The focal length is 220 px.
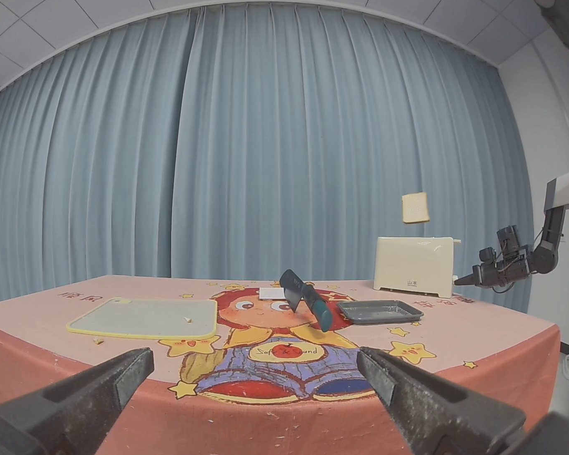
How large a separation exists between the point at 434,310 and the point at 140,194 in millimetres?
1455

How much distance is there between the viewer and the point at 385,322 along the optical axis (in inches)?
13.78

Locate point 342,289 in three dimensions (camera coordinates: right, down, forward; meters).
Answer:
(0.175, 0.179, 0.620)

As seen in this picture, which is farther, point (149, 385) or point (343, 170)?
point (343, 170)

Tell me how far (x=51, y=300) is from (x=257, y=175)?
43.68 inches

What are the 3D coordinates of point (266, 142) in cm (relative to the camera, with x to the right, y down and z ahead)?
(-9.7, -50.9, 124.9)

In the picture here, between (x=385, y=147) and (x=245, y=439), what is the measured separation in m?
1.546

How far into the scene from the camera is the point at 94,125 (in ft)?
3.713

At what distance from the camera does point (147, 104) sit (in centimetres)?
117.2

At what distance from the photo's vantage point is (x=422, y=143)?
136.1 centimetres

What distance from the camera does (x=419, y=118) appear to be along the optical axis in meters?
1.373

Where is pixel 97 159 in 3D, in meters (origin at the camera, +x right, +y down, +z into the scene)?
(-1.262, -0.507, 1.114)

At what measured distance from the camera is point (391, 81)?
1.370m

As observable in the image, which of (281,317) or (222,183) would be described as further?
(222,183)

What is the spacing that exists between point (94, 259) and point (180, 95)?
1.263 m

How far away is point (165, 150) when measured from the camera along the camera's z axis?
3.771 feet

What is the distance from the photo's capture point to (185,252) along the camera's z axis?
114.6cm

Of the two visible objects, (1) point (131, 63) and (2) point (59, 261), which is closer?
(2) point (59, 261)

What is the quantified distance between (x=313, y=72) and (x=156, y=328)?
1667mm

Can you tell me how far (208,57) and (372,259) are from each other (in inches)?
69.01

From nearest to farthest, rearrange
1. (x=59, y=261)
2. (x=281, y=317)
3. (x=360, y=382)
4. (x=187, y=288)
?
(x=360, y=382) < (x=281, y=317) < (x=187, y=288) < (x=59, y=261)

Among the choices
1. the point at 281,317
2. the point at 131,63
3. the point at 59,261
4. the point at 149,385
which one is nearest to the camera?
the point at 149,385

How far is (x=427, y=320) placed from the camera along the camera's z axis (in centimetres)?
35.3
